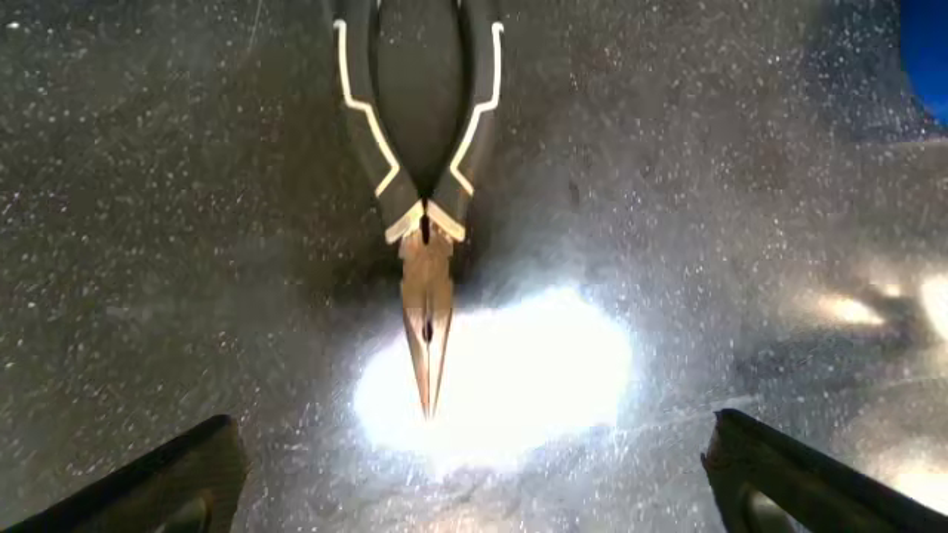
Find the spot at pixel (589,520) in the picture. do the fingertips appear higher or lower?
Higher.
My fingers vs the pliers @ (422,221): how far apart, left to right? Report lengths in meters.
Left 0.020 m.
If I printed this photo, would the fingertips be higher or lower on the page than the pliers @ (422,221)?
Lower.
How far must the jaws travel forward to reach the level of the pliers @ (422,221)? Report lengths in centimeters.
8.7 cm.
